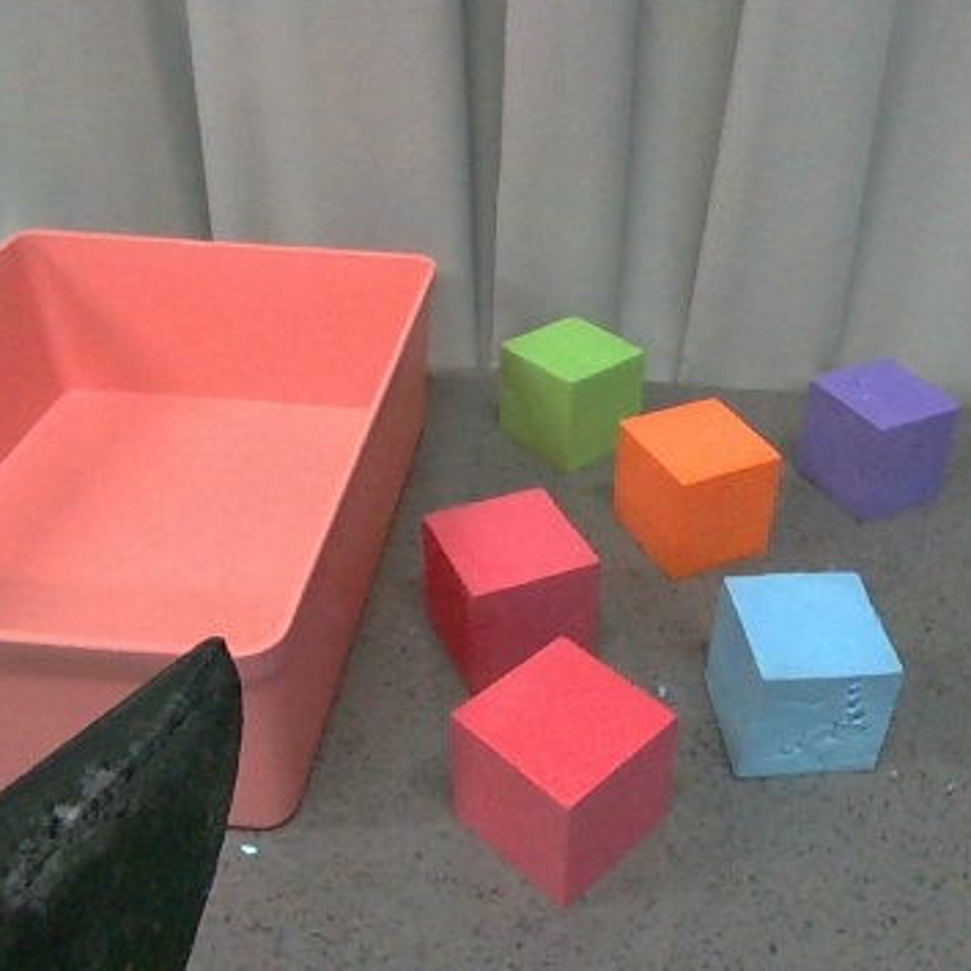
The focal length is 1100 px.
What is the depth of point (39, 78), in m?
0.633
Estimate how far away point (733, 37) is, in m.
0.622
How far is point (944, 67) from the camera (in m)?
0.622
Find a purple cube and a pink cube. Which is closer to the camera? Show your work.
Purple cube: at (879, 426), depth ≈ 57.9 cm
Pink cube: at (563, 752), depth ≈ 38.2 cm
Comparison: 38.2 < 57.9
Closer: pink cube
